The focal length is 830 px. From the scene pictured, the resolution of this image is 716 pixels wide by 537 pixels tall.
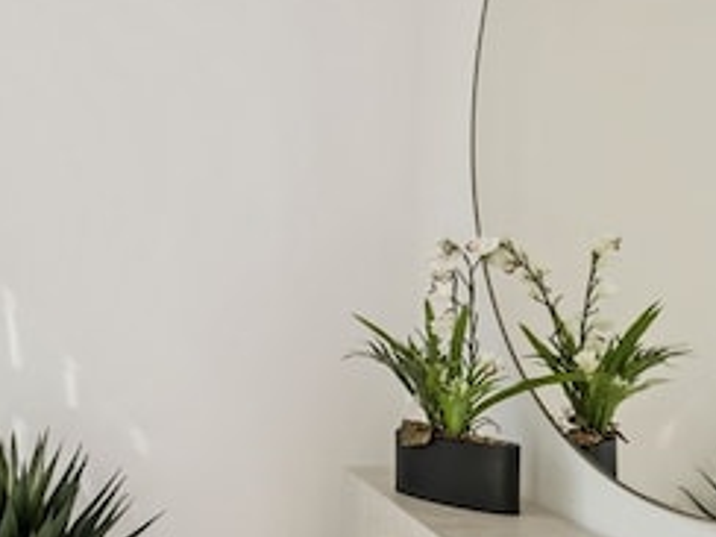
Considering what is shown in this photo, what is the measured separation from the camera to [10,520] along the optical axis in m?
1.82

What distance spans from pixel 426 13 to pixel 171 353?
119 centimetres

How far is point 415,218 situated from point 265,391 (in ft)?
2.14

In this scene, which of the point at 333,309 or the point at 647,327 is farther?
the point at 333,309

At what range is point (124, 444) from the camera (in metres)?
2.28

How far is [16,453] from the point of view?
2064 mm

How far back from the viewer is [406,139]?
2537mm

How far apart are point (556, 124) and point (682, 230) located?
0.41m

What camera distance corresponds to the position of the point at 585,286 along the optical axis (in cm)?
149

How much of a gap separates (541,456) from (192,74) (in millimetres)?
1384

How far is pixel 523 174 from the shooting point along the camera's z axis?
1743mm

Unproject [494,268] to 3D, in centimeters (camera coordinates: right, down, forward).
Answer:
(25, 0, 179)

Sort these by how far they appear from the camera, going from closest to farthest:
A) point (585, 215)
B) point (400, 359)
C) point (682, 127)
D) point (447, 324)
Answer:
point (682, 127)
point (585, 215)
point (400, 359)
point (447, 324)

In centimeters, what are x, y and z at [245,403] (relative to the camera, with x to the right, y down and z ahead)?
(-33, 39, 238)

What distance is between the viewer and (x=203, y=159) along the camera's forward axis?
2.39 meters

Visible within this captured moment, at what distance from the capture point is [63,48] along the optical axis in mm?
2301

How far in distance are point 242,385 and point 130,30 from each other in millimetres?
1070

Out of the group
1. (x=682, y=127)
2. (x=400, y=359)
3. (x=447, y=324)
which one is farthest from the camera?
(x=447, y=324)

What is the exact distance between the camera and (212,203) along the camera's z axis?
2.39m

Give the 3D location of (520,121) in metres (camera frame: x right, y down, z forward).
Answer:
(0.29, -0.28, 1.77)

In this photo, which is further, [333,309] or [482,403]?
[333,309]

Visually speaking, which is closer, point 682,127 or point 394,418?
point 682,127

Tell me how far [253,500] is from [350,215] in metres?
0.87
